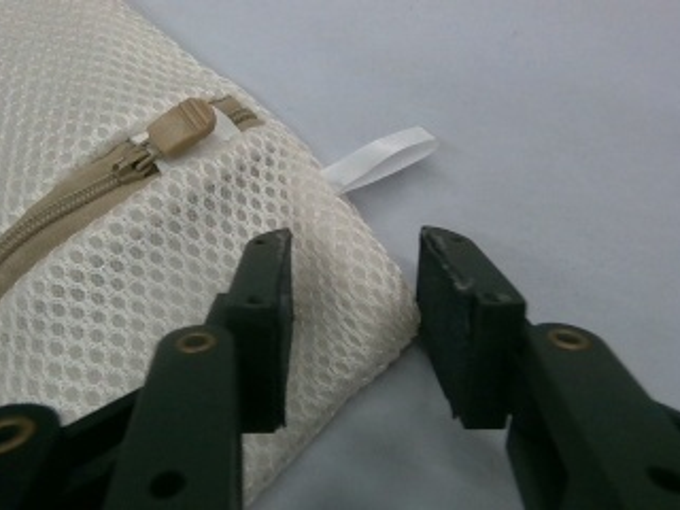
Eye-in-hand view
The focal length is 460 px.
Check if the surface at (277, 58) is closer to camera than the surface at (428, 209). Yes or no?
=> No.
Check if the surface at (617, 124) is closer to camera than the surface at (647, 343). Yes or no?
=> No.
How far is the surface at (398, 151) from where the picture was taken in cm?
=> 12.9 cm.
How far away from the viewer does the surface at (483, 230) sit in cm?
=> 12.0 cm.
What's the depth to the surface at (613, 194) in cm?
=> 12.1 cm.
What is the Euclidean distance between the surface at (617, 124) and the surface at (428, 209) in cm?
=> 5.9 cm.
